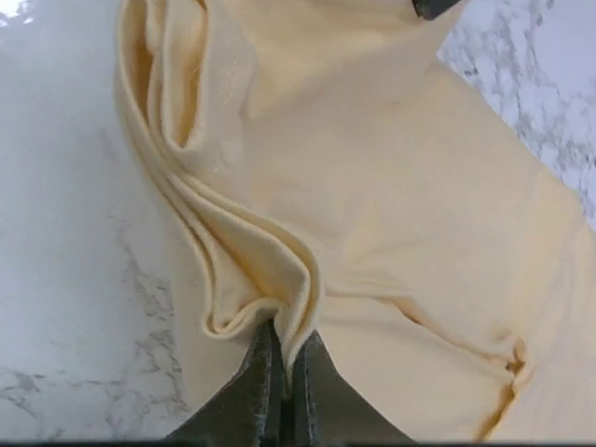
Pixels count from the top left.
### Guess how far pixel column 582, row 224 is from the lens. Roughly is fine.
46 cm

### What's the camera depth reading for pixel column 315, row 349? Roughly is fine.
13 cm

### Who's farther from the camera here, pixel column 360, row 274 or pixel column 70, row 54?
Pixel column 360, row 274

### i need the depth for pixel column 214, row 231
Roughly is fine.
14 cm

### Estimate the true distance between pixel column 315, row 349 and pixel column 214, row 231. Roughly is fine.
4 cm

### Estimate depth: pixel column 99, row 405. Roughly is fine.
23 cm

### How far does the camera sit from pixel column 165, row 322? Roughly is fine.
25 cm

